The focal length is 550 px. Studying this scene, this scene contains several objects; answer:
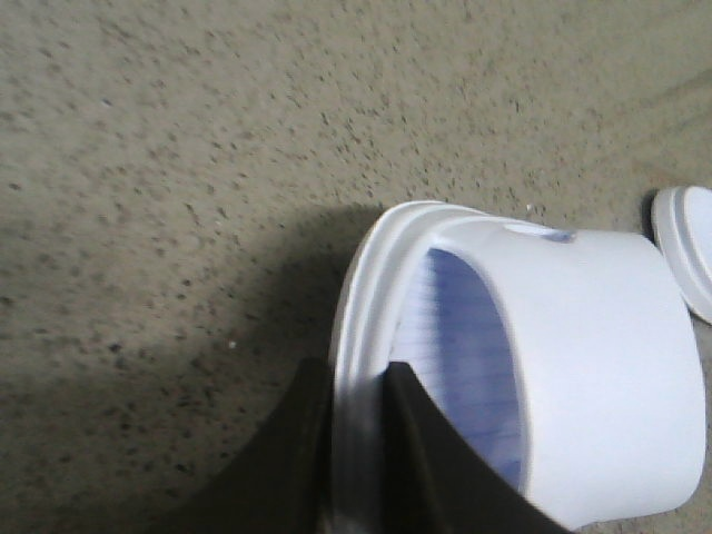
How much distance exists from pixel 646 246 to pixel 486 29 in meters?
0.158

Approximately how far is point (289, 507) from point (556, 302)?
10.5 cm

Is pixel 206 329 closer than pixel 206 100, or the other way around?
pixel 206 329

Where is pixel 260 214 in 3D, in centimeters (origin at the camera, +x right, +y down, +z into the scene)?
(-3.1, -1.0, 17.6)

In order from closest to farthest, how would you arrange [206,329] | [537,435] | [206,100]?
[537,435] < [206,329] < [206,100]

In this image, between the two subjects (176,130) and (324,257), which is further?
(324,257)

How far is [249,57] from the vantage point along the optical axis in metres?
0.191

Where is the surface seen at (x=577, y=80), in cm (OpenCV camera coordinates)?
(13.6, -10.1, 33.9)

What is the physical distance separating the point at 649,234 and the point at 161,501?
1.030ft

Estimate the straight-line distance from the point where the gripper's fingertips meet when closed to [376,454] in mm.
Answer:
17

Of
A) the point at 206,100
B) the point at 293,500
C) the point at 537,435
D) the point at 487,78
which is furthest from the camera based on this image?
the point at 487,78

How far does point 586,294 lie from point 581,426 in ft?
0.119

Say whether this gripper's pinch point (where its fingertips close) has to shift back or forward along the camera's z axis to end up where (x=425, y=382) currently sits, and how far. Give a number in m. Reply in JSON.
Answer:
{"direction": "forward", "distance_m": 0.035}

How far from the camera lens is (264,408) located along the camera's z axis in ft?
0.522

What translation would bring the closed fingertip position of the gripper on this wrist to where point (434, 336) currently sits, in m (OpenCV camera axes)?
(0.022, -0.008, 0.036)

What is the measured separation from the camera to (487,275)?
0.143 m

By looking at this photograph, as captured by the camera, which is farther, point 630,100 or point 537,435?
point 630,100

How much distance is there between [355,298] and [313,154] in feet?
0.291

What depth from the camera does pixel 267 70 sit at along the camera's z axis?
0.636ft

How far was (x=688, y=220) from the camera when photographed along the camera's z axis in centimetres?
32.9

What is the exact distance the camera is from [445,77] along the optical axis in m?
0.257

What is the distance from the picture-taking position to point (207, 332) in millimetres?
155

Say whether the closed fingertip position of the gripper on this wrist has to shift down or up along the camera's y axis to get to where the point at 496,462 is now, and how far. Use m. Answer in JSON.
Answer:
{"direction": "down", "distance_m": 0.021}

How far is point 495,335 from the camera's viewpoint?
0.142 meters

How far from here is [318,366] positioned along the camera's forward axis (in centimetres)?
10.8

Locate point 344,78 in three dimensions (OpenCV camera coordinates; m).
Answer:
(-0.005, -0.066, 0.216)
